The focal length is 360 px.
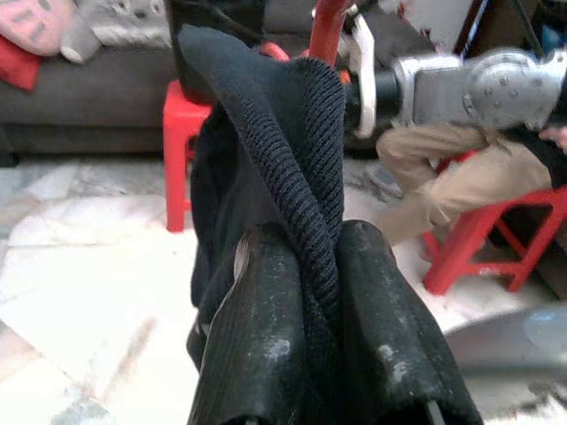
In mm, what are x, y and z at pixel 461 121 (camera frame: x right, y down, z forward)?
(150, -79, 305)

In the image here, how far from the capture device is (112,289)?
3.291 feet

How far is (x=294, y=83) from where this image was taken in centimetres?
8.8

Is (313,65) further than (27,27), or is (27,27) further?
(27,27)

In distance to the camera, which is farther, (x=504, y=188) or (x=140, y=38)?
(x=140, y=38)

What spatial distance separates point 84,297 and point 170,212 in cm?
34.2

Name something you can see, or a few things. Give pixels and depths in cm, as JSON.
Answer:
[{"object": "red stool", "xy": [182, 133], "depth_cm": 101.4}]

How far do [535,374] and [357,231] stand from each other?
13.28 inches

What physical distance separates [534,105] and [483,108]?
1.43 inches

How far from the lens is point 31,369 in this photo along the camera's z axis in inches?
33.11

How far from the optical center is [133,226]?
3.854 feet

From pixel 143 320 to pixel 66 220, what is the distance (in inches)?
18.52

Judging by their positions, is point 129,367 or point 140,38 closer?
point 129,367

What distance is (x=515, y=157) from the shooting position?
0.86 meters

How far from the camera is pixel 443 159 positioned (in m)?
1.07

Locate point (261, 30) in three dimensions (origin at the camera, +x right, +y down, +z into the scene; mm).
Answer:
(-63, -477, 925)

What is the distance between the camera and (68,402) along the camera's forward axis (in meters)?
0.80

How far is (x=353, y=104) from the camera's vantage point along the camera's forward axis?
0.31 m
